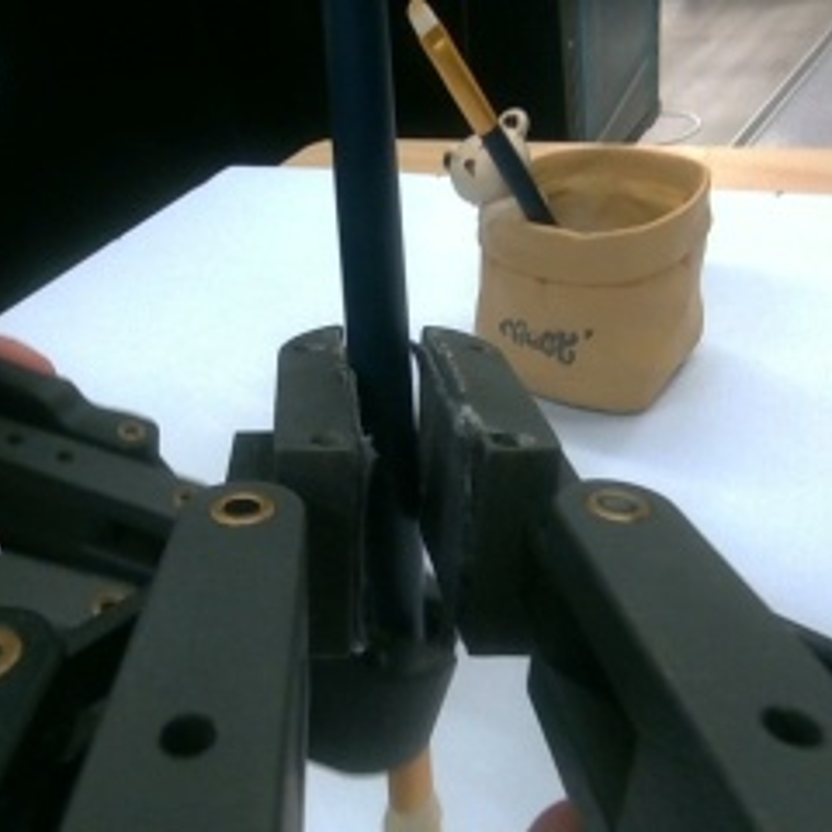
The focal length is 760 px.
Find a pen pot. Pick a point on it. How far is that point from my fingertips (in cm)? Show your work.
Where the fingertips would meet: at (391, 459), depth ≈ 11.2 cm
Pen pot: at (591, 313), depth ≈ 25.5 cm
Forward = object depth − fingertip depth = 25.5 − 11.2 = 14.3 cm
Right of the fingertips ≈ 7.9 cm
Down from the fingertips ≈ -4.1 cm
Total distance = √(forward² + right² + down²) = √(14.3² + 7.9² + (-4.1)²) = 16.8 cm
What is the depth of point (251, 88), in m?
1.370
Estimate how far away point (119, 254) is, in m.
0.523
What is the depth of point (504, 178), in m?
0.247
